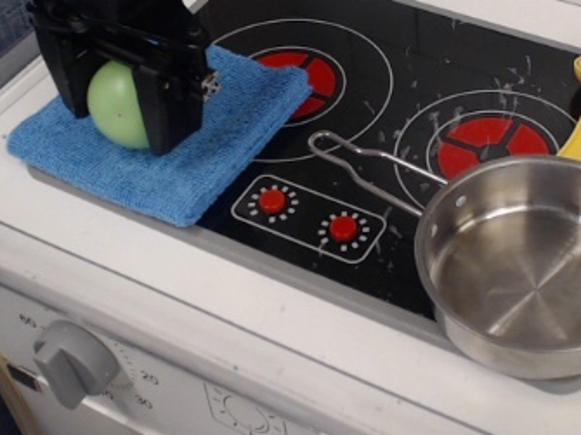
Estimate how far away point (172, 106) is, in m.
0.437
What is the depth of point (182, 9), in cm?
43.1
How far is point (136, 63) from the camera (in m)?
0.442
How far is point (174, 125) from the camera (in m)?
0.457
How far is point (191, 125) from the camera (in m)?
0.468
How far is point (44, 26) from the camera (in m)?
0.449
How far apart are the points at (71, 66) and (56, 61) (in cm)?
0.8
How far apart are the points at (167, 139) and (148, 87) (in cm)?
2.9
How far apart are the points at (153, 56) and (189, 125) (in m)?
0.046
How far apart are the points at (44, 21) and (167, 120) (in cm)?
7.0
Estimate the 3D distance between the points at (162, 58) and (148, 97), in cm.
1.8
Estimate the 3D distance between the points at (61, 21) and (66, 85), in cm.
3.0
